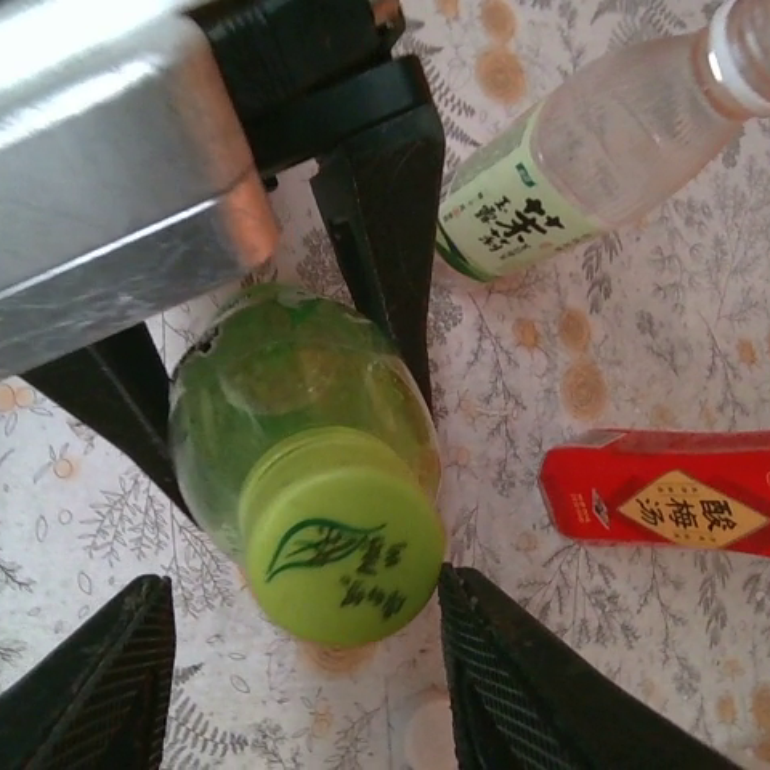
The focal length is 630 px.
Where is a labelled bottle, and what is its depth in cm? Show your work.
Pixel: (591, 159)
Opposite edges: (578, 71), (671, 195)
Span in pixels = √((671 − 578)² + (195 − 71)²) = 155 px
Real span ≈ 6.2 cm
Depth = focal length × real span ÷ span in pixels = 630 × 6.2 ÷ 155 = 25.2 cm
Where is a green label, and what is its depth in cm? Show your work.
Pixel: (506, 217)
Opposite edges: (476, 152), (531, 263)
Span in pixels = √((531 − 476)² + (263 − 152)²) = 124 px
Real span ≈ 6.0 cm
Depth = focal length × real span ÷ span in pixels = 630 × 6.0 ÷ 124 = 30.5 cm
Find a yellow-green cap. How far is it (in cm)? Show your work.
Pixel: (342, 528)
Opposite edges: (254, 593), (418, 483)
Span in pixels = √((418 − 254)² + (593 − 483)²) = 197 px
Real span ≈ 2.8 cm
Depth = focal length × real span ÷ span in pixels = 630 × 2.8 ÷ 197 = 9.0 cm
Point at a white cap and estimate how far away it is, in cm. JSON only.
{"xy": [727, 72], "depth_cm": 19.8}
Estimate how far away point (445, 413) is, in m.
0.364
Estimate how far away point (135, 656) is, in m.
0.075
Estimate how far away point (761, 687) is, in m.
0.427
